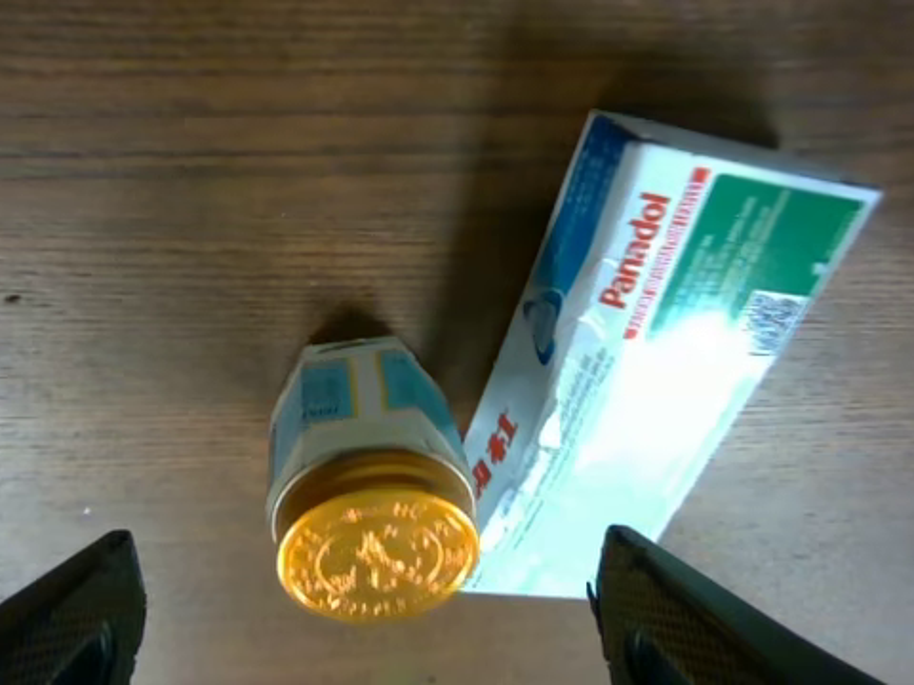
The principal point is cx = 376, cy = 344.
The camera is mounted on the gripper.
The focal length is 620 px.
[request] From the spot where the gripper fingertips meet, where is the gold-capped jar? I want three numbers in centimetres, along the camera axes x right, y up, z backward.
[reply] (0.0, 1.0, -0.2)
